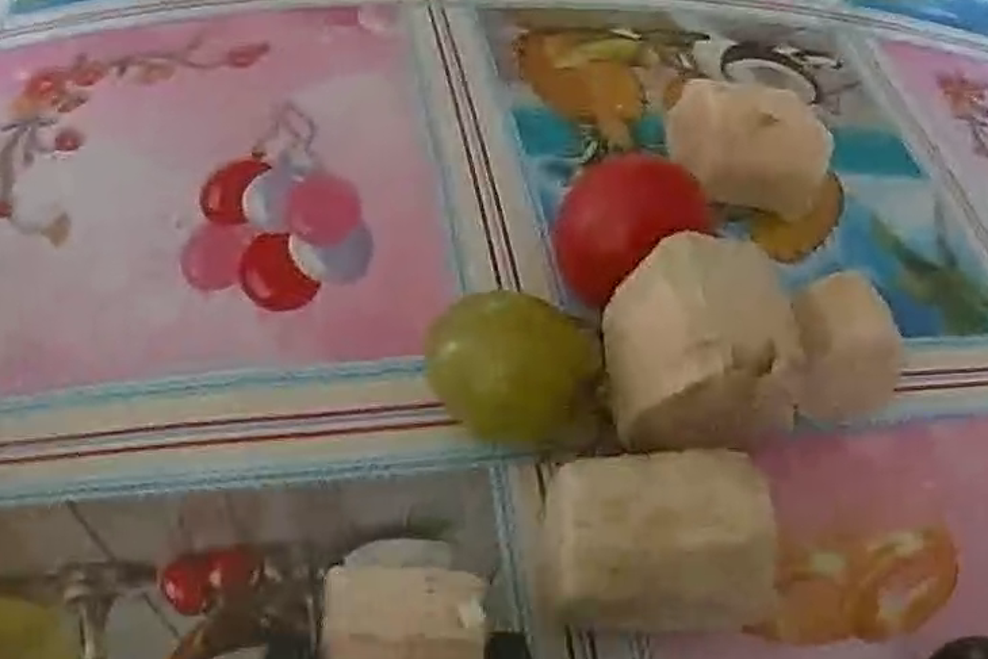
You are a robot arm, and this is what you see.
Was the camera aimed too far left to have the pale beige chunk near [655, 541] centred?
yes
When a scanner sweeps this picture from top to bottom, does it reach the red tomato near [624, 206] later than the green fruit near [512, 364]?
no
